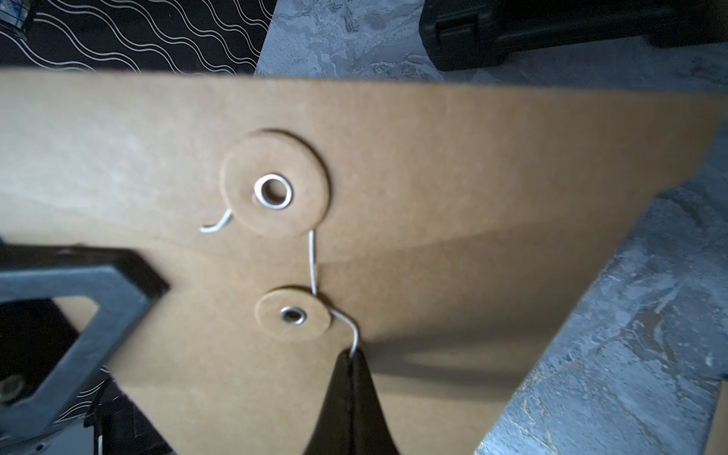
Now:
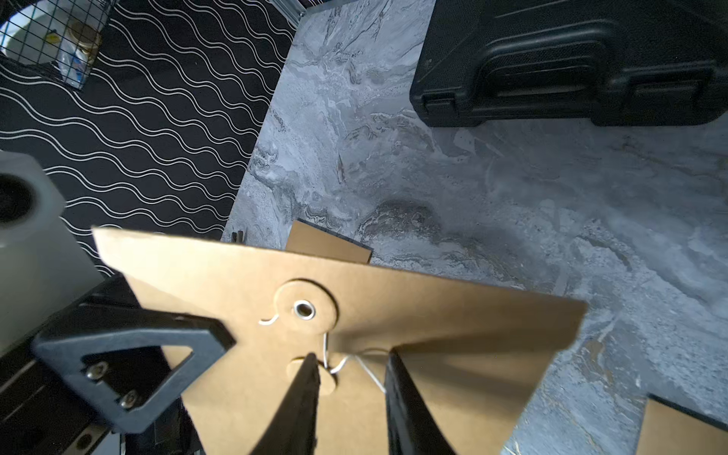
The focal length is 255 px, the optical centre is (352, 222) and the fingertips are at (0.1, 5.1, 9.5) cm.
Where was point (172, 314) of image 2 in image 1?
[54, 247]
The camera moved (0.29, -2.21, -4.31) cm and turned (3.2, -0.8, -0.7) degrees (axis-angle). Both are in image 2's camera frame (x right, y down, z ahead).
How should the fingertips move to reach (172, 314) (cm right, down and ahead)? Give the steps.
Same point in image 1: (54, 247)
Lens distortion: small
Without the rotation = (54, 247) rotated by (-3.2, 0.8, 0.7) degrees = (60, 257)
Shift in x = 60 - 172 = -112 px
Pixels from centre = 60 - 352 = -292 px
Depth = (focal length * move right - pixels from centre * move ahead) / shift = (255 * 0.29 - (-292) * (-4.31)) / (-112) = (73.95 - 1258.52) / (-112) = -1184.57 / (-112) = 10.6 cm
Right of the camera ≈ -7.5 cm
Down from the camera ≈ 3.6 cm
From the fingertips = (right, down, depth) - fingertips = (-7.5, 3.6, 10.6) - (0.1, 5.1, 9.5) = (-7.6, -1.5, 1.1) cm
Between the fingers? no
